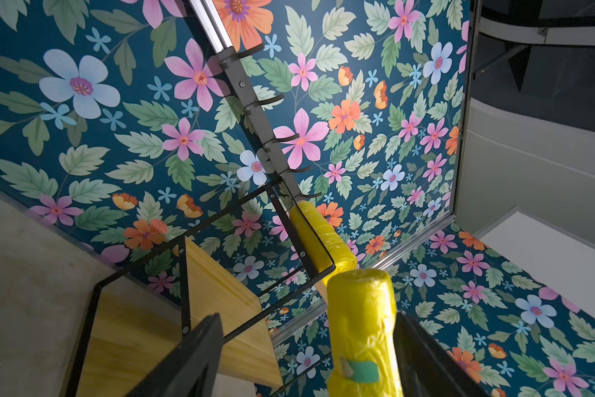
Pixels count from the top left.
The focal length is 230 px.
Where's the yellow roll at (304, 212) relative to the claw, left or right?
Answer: Left
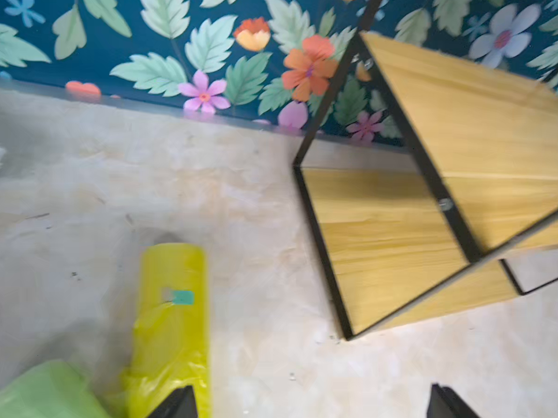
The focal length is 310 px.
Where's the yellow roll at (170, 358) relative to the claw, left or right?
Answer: Left
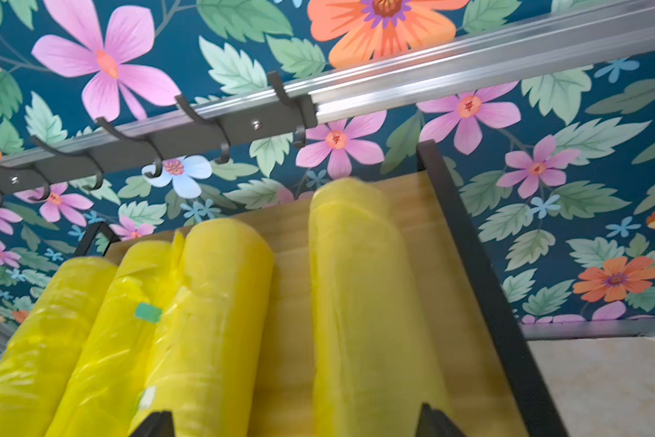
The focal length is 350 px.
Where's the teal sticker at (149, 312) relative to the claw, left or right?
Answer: Left
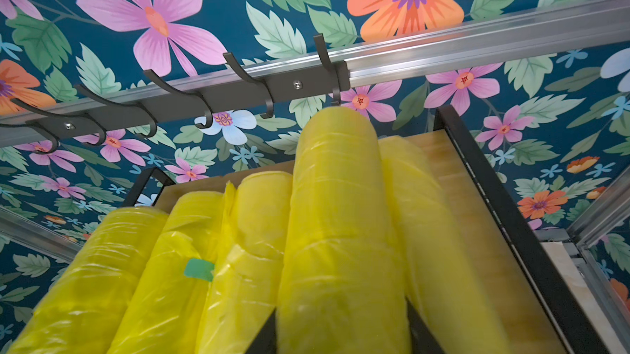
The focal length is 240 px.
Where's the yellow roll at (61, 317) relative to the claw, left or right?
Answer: Left
